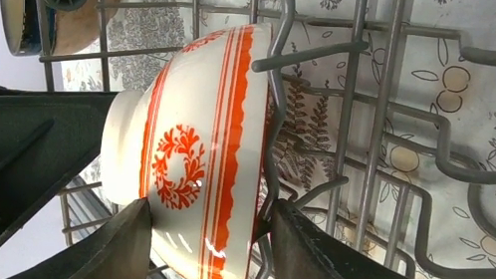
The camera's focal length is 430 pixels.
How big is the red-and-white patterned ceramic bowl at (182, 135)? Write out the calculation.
True span ≈ 8.2 cm
Edge pixels: (168, 264), (195, 41)
Span in pixels = √((195 − 168)² + (264 − 41)²) = 225 px
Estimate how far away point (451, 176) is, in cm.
14.7
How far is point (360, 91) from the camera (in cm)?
18.1
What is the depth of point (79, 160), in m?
0.185
